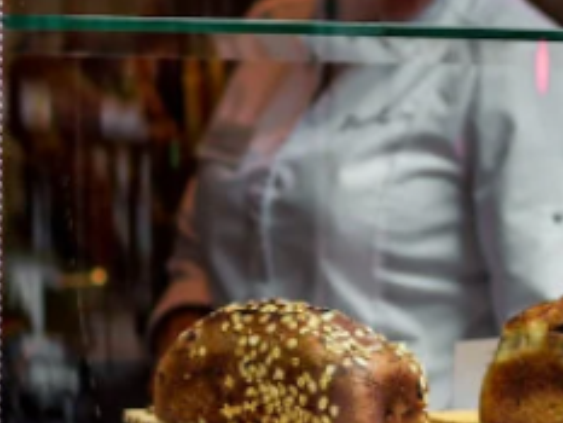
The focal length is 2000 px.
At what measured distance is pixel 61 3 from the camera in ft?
5.13

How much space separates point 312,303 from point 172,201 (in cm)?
16

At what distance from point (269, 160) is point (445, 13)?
234 millimetres

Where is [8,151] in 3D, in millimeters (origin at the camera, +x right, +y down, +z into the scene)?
(-237, -52, 1728)

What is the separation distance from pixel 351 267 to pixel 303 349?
14.8 inches

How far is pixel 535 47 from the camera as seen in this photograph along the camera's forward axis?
197 centimetres

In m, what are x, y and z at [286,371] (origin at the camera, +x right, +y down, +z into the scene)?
(0.00, 0.12, 1.54)

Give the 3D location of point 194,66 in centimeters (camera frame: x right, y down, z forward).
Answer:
(-8, -13, 175)

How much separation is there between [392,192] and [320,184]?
0.07m

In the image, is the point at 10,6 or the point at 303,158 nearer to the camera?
the point at 10,6

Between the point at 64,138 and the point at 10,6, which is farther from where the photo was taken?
the point at 64,138

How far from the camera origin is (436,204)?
76.5 inches

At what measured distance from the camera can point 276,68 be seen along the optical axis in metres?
1.83

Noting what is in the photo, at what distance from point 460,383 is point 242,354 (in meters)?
0.30

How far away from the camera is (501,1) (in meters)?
1.82

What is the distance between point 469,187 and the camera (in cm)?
196

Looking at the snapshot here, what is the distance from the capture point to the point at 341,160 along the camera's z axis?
75.7 inches

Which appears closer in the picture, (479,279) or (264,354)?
(264,354)

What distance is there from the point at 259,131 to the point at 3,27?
54 cm

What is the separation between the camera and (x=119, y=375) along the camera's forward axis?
1729 mm

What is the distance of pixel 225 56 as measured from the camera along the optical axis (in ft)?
5.66
